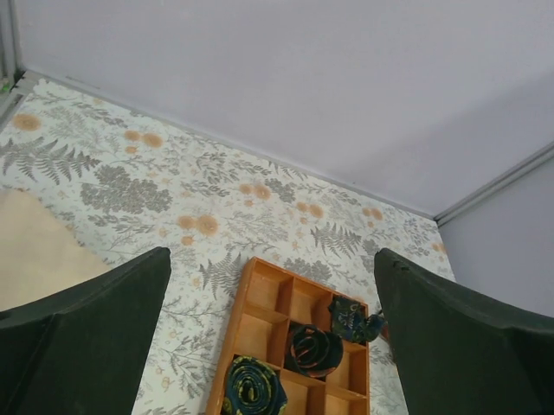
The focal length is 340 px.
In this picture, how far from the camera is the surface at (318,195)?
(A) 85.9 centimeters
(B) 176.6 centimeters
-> A
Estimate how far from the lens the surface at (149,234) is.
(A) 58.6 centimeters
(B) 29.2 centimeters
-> A
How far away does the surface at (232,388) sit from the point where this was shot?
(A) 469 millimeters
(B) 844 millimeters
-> A
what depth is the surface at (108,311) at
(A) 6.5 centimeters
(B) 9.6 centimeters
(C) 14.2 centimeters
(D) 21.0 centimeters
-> B
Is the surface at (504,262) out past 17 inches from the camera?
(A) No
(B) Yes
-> B
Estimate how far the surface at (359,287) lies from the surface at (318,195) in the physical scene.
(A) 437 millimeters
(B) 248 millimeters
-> B
